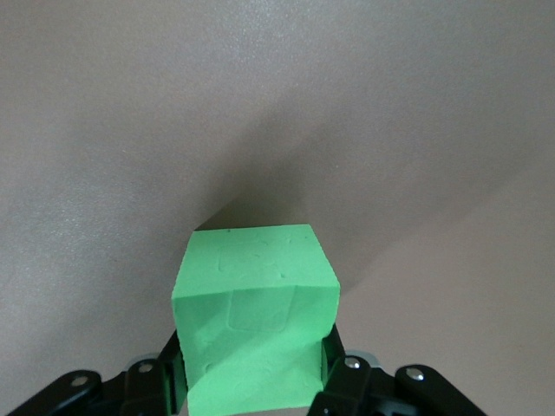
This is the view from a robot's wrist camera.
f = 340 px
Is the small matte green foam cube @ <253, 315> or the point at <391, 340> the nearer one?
The small matte green foam cube @ <253, 315>.
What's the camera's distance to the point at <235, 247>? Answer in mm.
151 mm.
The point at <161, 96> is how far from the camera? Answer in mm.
148 mm.
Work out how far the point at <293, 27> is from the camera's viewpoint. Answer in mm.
144 mm.
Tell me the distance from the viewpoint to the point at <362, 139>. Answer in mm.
164 mm.
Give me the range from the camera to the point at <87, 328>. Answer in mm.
183 mm.
